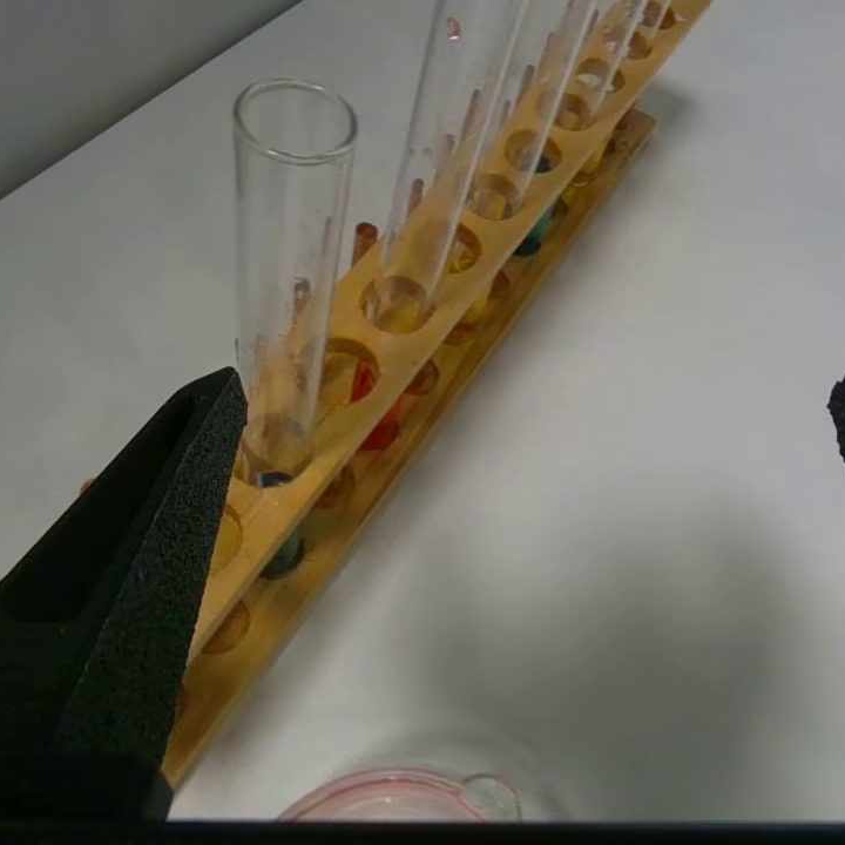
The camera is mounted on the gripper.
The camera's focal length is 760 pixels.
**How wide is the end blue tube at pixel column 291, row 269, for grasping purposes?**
1.8 cm

